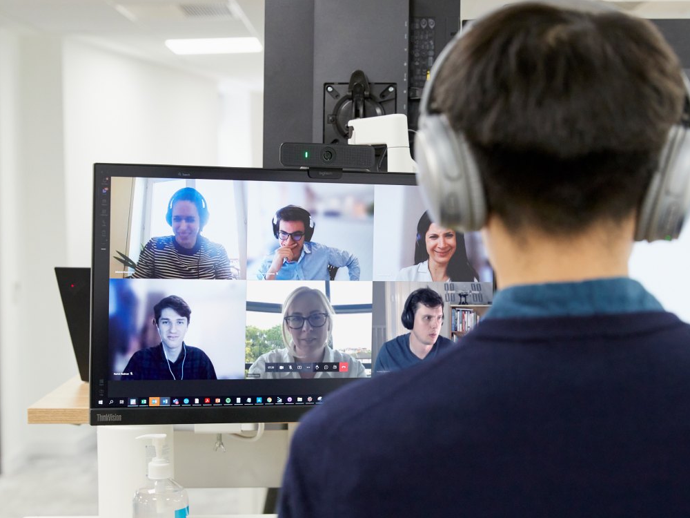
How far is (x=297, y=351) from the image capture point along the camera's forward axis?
1061mm

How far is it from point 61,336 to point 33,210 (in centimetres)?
76

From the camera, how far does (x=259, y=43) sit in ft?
16.4

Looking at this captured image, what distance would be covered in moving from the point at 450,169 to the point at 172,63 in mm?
5562

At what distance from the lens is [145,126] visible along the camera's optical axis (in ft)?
17.9

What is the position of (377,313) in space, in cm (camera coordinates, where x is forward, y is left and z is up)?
(108, -5, -8)

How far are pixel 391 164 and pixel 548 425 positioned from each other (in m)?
0.95

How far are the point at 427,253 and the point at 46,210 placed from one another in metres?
3.88

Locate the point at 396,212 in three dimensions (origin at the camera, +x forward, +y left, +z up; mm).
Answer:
(1091, -74, 67)

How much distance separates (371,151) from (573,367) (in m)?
0.72

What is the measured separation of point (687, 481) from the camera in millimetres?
433

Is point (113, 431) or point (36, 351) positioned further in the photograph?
point (36, 351)

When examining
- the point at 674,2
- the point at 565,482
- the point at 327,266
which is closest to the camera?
the point at 565,482

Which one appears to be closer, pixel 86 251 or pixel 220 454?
pixel 220 454

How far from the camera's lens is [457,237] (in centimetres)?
110

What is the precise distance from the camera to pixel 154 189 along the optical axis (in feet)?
3.40

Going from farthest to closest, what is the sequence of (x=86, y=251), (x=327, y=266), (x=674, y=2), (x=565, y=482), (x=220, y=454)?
(x=86, y=251) > (x=674, y=2) > (x=220, y=454) > (x=327, y=266) > (x=565, y=482)

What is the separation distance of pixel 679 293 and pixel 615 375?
0.83m

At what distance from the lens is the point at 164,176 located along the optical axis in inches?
40.8

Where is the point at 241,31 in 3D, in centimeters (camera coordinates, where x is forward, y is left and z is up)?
(466, 63, 140)

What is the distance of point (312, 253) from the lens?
1.07 meters

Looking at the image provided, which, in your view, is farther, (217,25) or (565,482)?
(217,25)

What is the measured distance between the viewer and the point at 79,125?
4.61 m
